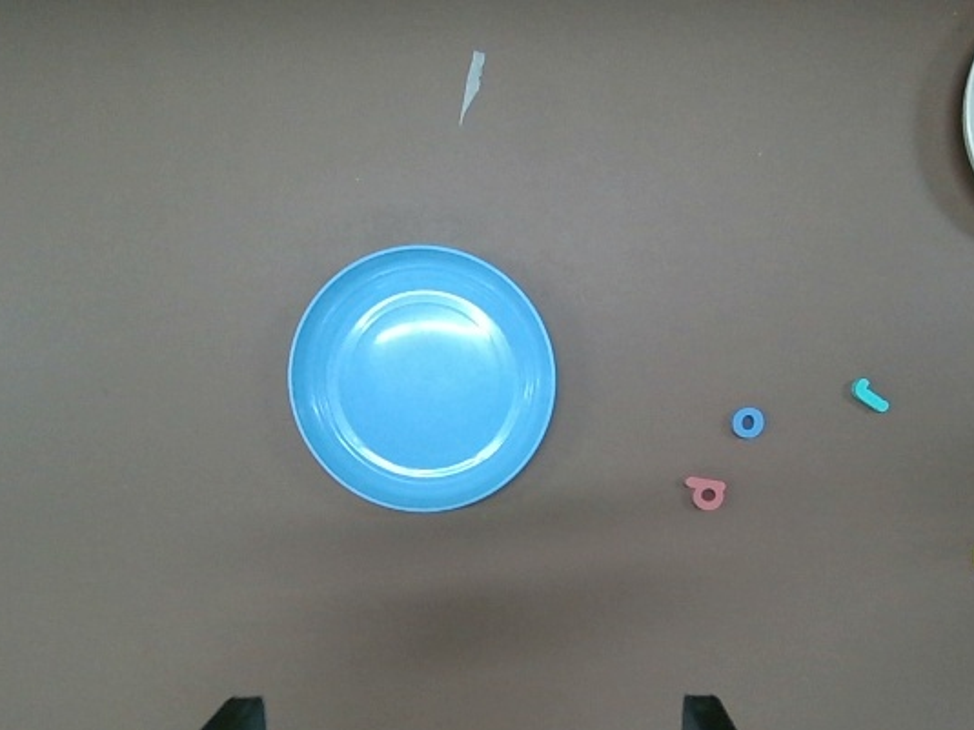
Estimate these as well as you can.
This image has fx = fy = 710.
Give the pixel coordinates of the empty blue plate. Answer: <419, 379>
